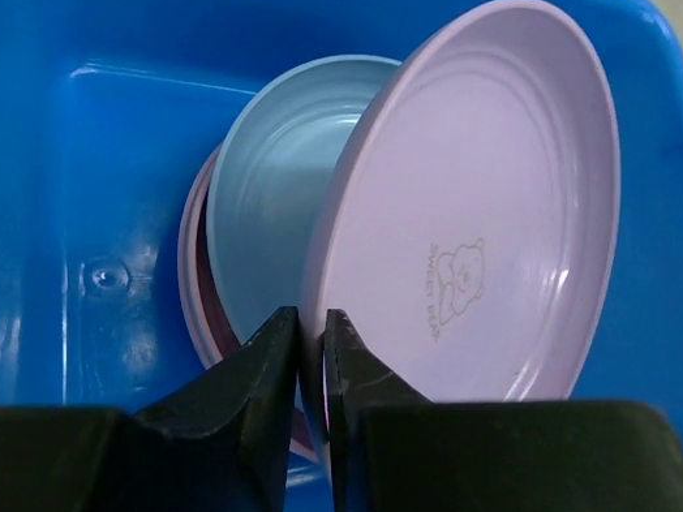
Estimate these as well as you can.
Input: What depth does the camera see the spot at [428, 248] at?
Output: Looking through the camera, the spot at [428, 248] is about 18.7 centimetres away.
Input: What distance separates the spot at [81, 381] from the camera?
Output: Along the camera's viewing axis, the spot at [81, 381] is 23.4 centimetres out.
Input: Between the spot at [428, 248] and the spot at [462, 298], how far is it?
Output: A straight line from the spot at [462, 298] to the spot at [428, 248] would be 3.5 centimetres long.
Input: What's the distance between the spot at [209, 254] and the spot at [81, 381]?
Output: The spot at [209, 254] and the spot at [81, 381] are 8.9 centimetres apart.
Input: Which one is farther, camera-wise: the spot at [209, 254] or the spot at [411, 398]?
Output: Between the spot at [209, 254] and the spot at [411, 398], the more distant from the lens is the spot at [209, 254].
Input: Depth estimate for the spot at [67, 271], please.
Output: The z-distance from the camera to the spot at [67, 271] is 24.3 centimetres.
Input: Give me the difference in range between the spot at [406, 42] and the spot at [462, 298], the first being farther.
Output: In this image, the spot at [406, 42] is behind the spot at [462, 298] by roughly 10.4 centimetres.
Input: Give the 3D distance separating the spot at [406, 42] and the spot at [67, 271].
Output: Straight-line distance, the spot at [406, 42] to the spot at [67, 271]: 23.2 centimetres.
